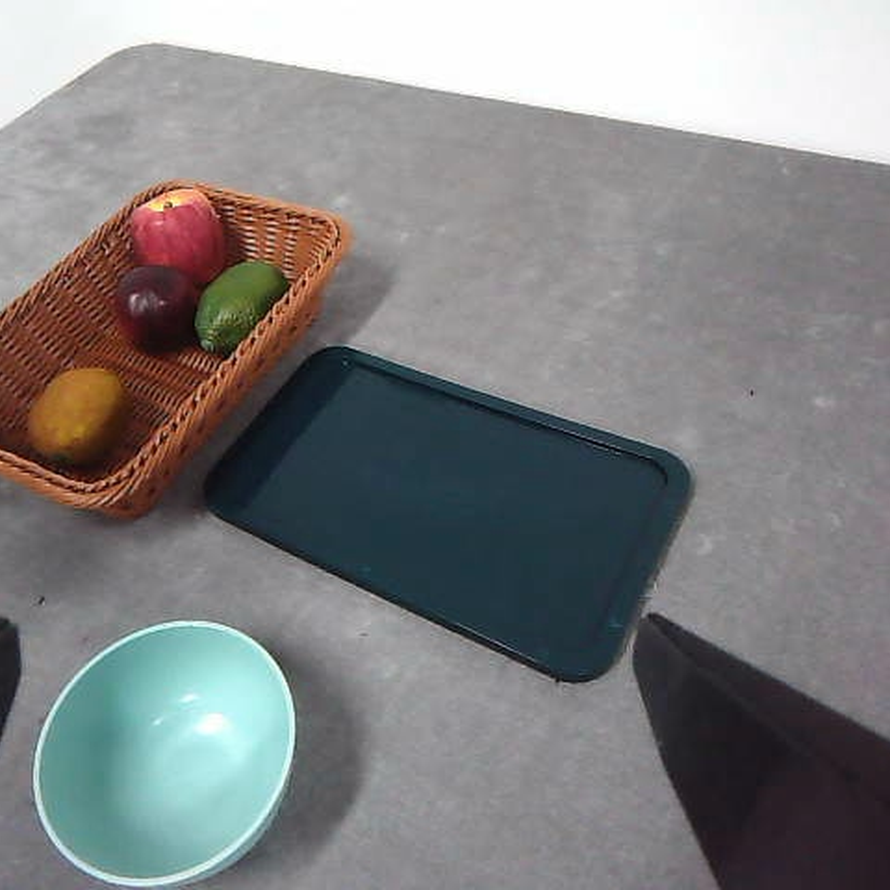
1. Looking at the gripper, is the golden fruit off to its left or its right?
left
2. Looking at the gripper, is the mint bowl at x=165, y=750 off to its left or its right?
left
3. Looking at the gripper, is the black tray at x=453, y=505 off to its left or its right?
right
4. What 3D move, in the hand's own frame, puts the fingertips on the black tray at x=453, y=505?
right by 7.6 centimetres, down by 14.6 centimetres, forward by 35.2 centimetres
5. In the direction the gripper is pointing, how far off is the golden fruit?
approximately 39.7 centimetres
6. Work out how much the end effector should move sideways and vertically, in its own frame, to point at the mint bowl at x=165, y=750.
left by 8.2 centimetres, down by 22.8 centimetres
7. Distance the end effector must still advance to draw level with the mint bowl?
approximately 23.7 centimetres
